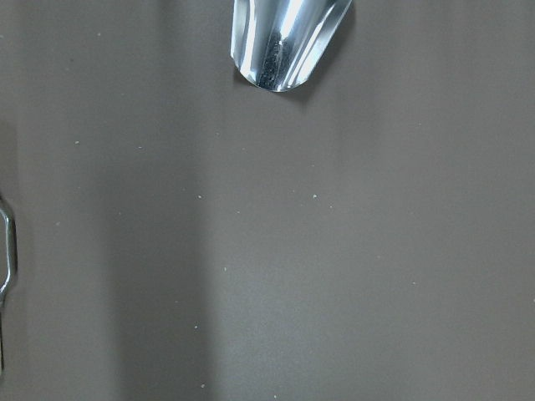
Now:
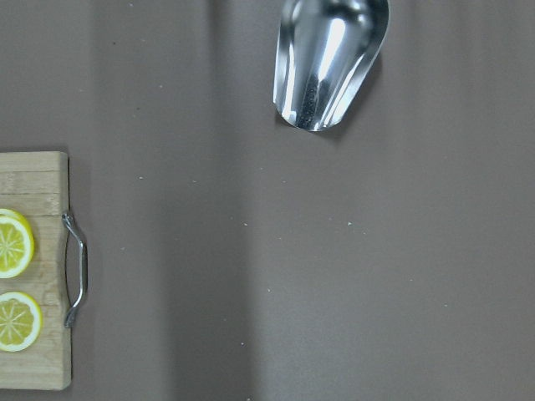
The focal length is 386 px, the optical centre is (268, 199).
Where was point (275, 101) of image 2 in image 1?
[233, 56]
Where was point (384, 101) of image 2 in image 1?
[356, 60]
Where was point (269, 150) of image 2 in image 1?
[226, 113]
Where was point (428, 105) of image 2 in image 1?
[402, 66]
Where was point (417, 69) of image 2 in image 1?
[392, 25]
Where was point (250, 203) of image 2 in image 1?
[205, 173]
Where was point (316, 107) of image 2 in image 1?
[279, 65]
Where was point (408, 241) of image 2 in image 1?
[376, 215]
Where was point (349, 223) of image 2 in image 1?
[315, 196]
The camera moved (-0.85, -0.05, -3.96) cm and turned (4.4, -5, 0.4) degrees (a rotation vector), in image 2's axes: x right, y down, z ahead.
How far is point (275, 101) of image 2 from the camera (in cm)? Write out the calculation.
Same point in image 1: (233, 56)
Lens distortion: small
Without the rotation = (233, 56) rotated by (-4.4, 5, -0.4) degrees = (266, 89)
Parallax in y = 89 - 101 = -12 px
Pixels from centre = 89 - 199 = -110 px
Depth = (focal length * move down - pixels from centre * move ahead) / parallax = (386 * (-0.05) - (-110) * (-3.96)) / (-12) = (-19.3 - 435.6) / (-12) = -454.9 / (-12) = 37.9 cm
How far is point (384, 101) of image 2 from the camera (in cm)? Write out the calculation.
Same point in image 1: (356, 60)
Lens distortion: small
Without the rotation = (356, 60) rotated by (-4.4, 5, -0.4) degrees = (389, 89)
Parallax in y = 89 - 101 = -12 px
Pixels from centre = 89 - 199 = -110 px
Depth = (focal length * move down - pixels from centre * move ahead) / parallax = (386 * (-0.05) - (-110) * (-3.96)) / (-12) = (-19.3 - 435.6) / (-12) = -454.9 / (-12) = 37.9 cm
